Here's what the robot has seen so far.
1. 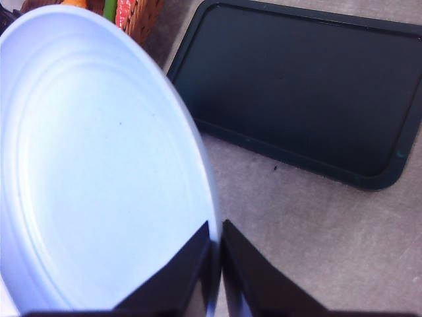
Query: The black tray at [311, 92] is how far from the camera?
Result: 30 cm
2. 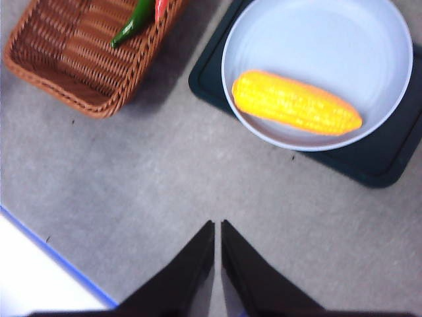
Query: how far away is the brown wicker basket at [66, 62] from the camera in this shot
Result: 42 cm
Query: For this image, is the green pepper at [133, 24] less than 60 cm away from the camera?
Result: Yes
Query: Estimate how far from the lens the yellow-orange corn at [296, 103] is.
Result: 31 cm
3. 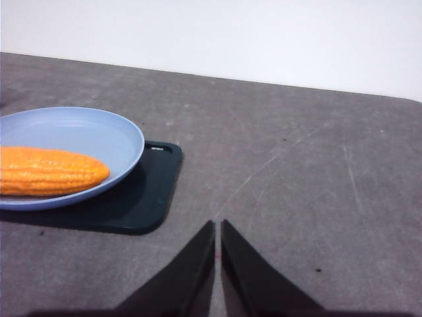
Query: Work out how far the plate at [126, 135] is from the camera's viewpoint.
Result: 39 cm
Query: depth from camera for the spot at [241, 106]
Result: 58 cm
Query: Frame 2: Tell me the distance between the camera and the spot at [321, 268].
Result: 31 cm
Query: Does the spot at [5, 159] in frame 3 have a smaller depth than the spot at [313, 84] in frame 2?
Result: Yes
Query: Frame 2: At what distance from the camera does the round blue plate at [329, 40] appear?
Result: 35 cm
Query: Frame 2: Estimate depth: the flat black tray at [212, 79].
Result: 38 cm
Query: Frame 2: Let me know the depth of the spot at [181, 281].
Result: 8 cm
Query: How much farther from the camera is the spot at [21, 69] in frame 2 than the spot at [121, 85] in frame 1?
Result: 23 cm
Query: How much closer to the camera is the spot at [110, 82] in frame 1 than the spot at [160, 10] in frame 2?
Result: 23 cm
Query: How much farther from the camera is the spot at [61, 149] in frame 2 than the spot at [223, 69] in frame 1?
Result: 7 cm
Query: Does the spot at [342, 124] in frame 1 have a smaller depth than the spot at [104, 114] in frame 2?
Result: Yes
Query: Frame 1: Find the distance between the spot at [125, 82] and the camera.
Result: 13 cm
